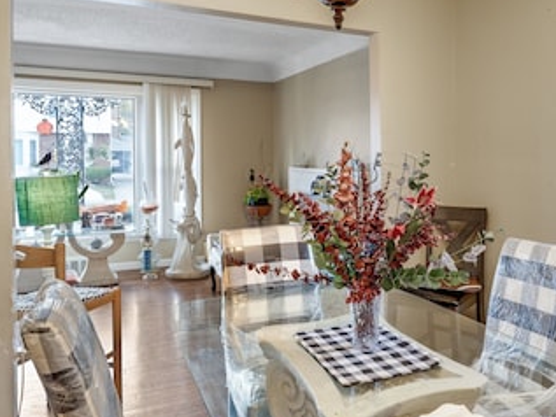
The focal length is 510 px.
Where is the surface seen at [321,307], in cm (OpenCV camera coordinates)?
(21, 42, 230)

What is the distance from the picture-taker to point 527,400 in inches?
57.8

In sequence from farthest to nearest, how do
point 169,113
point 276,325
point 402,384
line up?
point 169,113 → point 276,325 → point 402,384

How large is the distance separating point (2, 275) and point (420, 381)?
1852 mm

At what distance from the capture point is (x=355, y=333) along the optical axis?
169 centimetres

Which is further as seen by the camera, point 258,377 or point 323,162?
point 323,162

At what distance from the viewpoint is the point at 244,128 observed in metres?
6.56

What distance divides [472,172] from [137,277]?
4.27 metres

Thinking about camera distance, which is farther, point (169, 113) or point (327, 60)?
point (169, 113)

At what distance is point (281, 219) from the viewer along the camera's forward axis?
636 cm

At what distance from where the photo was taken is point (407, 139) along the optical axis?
9.92 ft

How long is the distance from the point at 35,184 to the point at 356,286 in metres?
2.38

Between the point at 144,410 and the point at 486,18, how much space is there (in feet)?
9.47

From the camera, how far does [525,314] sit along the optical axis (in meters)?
1.85

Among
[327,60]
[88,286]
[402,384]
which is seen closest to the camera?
[402,384]

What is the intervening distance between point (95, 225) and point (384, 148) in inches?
163

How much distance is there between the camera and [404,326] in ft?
6.51

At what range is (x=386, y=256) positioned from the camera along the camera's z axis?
1.51 meters

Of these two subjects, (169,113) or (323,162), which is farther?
(169,113)

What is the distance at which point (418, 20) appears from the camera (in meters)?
2.97

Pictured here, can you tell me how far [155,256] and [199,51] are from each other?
2.42m

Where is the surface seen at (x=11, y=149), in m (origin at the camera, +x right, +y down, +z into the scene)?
(-1.11, -0.27, 2.42)

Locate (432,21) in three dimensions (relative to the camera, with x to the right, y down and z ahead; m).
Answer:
(0.98, -1.18, 3.00)
